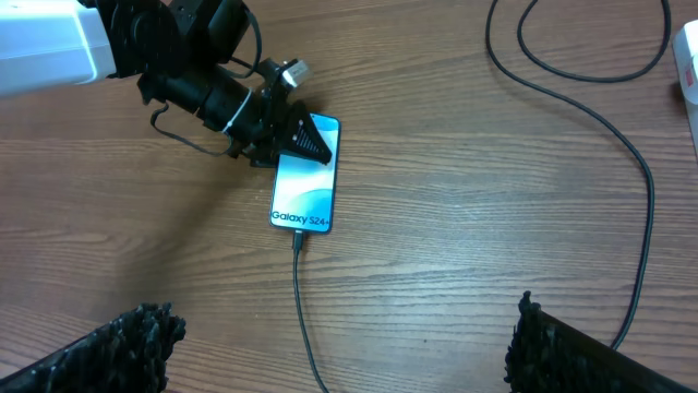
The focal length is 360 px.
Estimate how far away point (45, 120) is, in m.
0.66
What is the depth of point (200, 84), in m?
0.35
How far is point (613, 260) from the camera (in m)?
0.35
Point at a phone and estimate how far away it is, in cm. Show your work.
Position in the image: (307, 178)
Edge pixels: (279, 168), (335, 175)
Span in pixels = √((335 − 279)² + (175 − 168)²) = 56 px
Actual span ≈ 7.2 cm
Depth = focal length × actual span / span in pixels = 360 × 7.2 / 56 = 46.3 cm
